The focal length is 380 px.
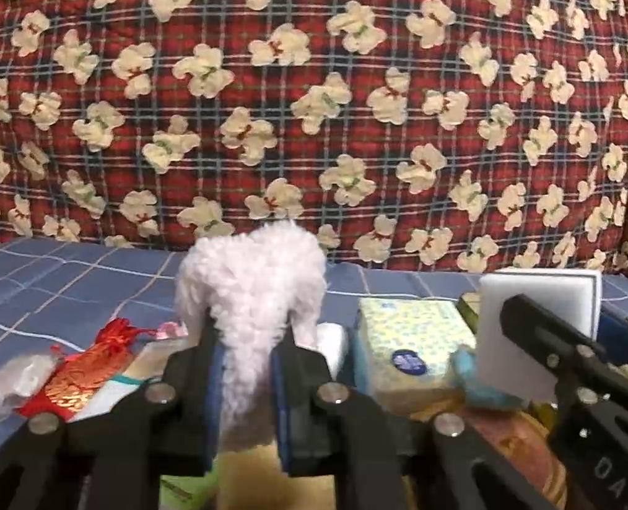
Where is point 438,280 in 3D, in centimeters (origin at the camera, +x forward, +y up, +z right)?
(53.7, -3.8, 18.4)

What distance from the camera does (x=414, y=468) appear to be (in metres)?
0.07

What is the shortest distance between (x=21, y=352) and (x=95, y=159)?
0.31 m

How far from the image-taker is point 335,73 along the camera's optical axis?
0.45 metres

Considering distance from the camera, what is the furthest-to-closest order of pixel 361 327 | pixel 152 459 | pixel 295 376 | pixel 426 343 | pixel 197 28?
1. pixel 197 28
2. pixel 361 327
3. pixel 426 343
4. pixel 295 376
5. pixel 152 459

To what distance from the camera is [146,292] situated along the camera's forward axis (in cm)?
39.1

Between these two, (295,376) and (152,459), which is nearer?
(152,459)

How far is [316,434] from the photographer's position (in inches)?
2.90

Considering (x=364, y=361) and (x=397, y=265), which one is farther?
(x=397, y=265)

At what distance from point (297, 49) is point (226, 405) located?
0.45 meters

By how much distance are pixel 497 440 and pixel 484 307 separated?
0.258 feet

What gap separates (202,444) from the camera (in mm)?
67

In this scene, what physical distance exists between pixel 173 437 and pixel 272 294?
0.05 m

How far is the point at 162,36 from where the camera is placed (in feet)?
1.31

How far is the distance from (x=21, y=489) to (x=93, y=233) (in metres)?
0.55

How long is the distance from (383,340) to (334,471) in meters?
0.20

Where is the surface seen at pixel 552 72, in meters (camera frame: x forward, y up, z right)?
(0.494, 0.287, 0.420)

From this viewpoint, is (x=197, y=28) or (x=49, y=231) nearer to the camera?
(x=197, y=28)

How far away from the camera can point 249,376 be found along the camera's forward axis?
98 millimetres

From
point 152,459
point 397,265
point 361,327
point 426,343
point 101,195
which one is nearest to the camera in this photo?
point 152,459

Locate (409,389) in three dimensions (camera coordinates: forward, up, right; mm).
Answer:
(214, -81, 60)

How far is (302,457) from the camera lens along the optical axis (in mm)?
68

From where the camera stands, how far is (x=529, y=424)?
176 mm
